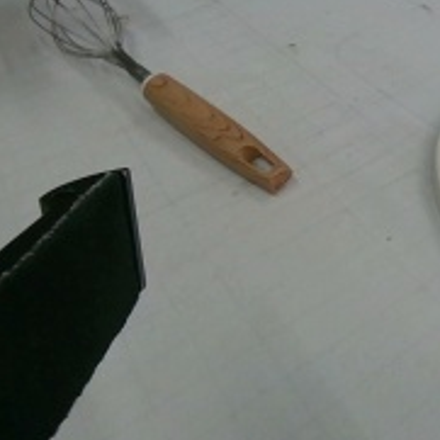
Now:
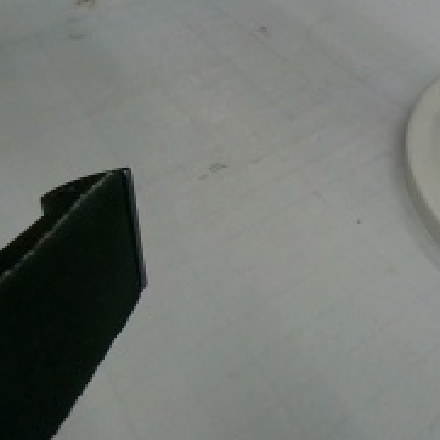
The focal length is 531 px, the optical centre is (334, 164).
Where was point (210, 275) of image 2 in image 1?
[243, 291]
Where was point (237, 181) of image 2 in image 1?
[268, 196]
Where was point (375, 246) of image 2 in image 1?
[405, 264]
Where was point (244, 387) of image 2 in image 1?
[277, 403]
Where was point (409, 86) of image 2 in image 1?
[437, 102]
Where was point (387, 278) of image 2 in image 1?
[418, 296]
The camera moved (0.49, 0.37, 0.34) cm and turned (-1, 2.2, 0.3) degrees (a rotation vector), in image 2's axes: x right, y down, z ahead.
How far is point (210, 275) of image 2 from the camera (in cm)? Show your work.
Same point in image 1: (243, 291)
Lens distortion: small
With the camera's turn undone = (243, 291) rotated by (1, -2.2, -0.3) degrees = (223, 283)
Disparity in x = 223 - 210 = 13 px
Pixels from centre = 223 - 334 = -111 px
Depth = (focal length · move right - pixels from centre · move ahead) / disparity = (531 · 0.49 - (-111) · 0.34) / 13 = (260.19 - (-37.74)) / 13 = 297.93 / 13 = 22.9 cm
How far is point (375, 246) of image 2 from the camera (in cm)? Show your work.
Same point in image 1: (405, 264)
Lens distortion: small
With the camera's turn undone = (405, 264) rotated by (1, -2.2, -0.3) degrees = (385, 254)
Disparity in x = 385 - 375 = 10 px
Pixels from centre = 385 - 334 = 51 px
Depth = (focal length · move right - pixels from centre · move ahead) / disparity = (531 · 0.49 - 51 · 0.34) / 10 = (260.19 - 17.34) / 10 = 242.85 / 10 = 24.3 cm
